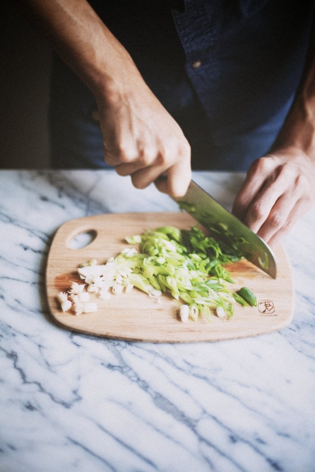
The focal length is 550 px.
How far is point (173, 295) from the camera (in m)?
0.63
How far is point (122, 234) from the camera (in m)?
0.72
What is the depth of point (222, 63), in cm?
73.7
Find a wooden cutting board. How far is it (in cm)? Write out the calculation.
Position in the image: (147, 308)
Edge pixels: (47, 265), (291, 314)
Size in the image = √((291 − 47)² + (314 − 265)²) = 249 px
Physical size ≈ 28.6 cm
Depth = focal length × physical size ÷ size in the image = 550 × 28.6 ÷ 249 = 63.2 cm
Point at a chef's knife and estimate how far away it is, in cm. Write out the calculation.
Position in the image: (232, 223)
Edge pixels: (186, 192), (276, 270)
Size in the image = √((276 − 186)² + (270 − 192)²) = 119 px
Physical size ≈ 14.7 cm
Depth = focal length × physical size ÷ size in the image = 550 × 14.7 ÷ 119 = 67.9 cm
